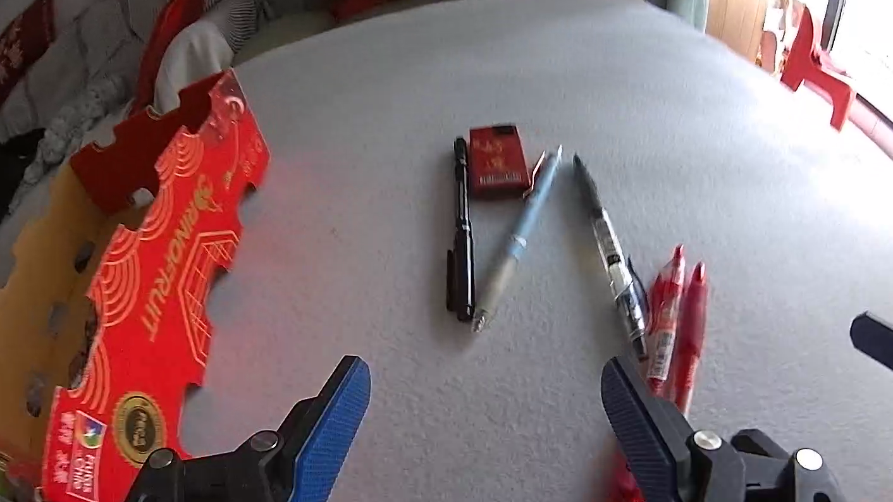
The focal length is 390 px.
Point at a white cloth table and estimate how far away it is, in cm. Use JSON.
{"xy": [716, 134], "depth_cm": 26.1}
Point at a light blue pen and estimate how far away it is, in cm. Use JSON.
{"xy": [520, 236], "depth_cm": 19.6}
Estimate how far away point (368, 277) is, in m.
0.20
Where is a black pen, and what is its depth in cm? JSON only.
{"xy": [461, 236], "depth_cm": 20.0}
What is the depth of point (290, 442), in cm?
7.1
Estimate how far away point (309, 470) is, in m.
0.07
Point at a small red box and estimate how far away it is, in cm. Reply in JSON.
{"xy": [498, 163], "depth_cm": 23.0}
